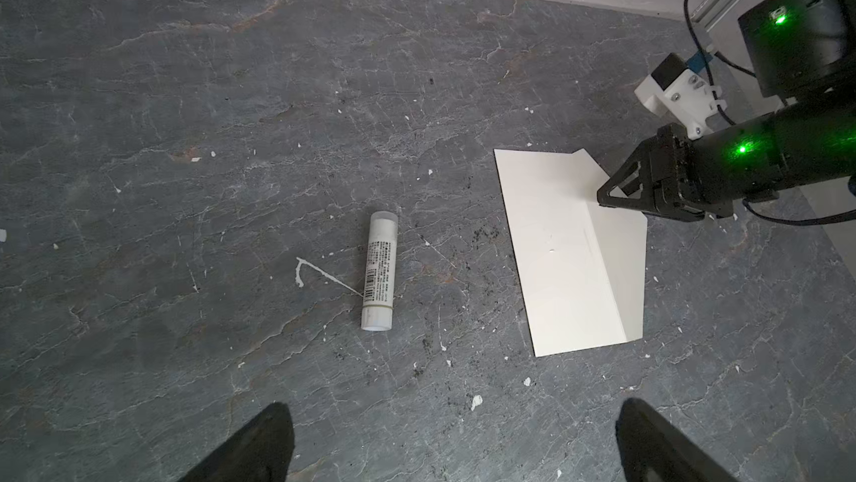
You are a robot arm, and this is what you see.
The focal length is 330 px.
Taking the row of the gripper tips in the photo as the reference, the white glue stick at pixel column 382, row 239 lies above it.
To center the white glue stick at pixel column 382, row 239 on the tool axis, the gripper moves 6.2 centimeters to the left and 5.0 centimeters down.
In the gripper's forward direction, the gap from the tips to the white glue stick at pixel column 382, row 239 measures 20.2 centimeters.
